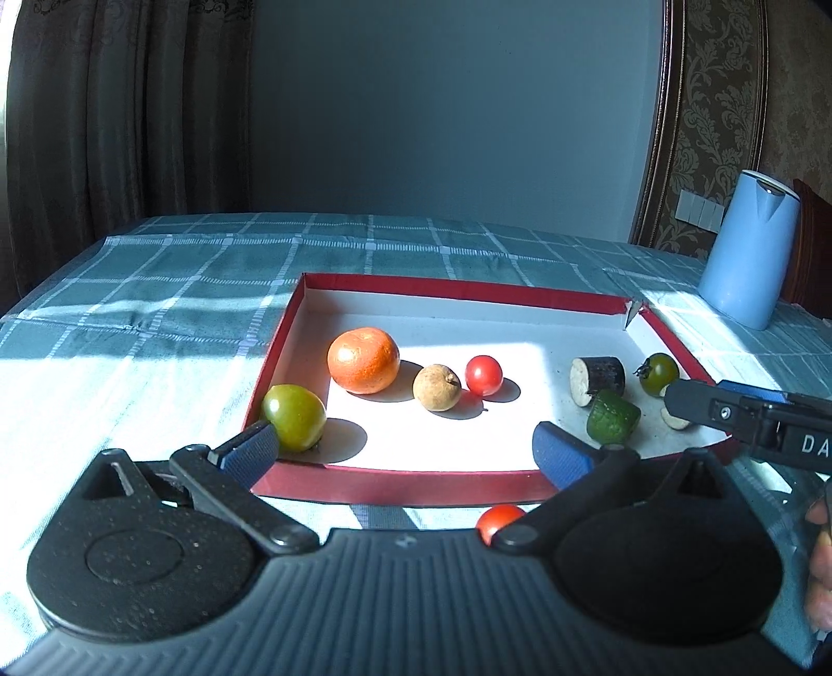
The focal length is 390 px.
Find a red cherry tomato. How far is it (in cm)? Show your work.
Position in the image: (483, 374)
Edges: (478, 355), (488, 395)
Size in the image = √((488 − 478)² + (395 − 355)²) = 41 px
Actual size ≈ 2.6 cm
Distance from the camera = focal length × actual size ÷ size in the image = 390 × 2.6 ÷ 41 = 24.7 cm
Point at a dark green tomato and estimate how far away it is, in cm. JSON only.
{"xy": [660, 369], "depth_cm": 24.6}
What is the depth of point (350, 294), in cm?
31.2
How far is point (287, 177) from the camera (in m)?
1.137
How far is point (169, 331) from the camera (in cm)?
27.1
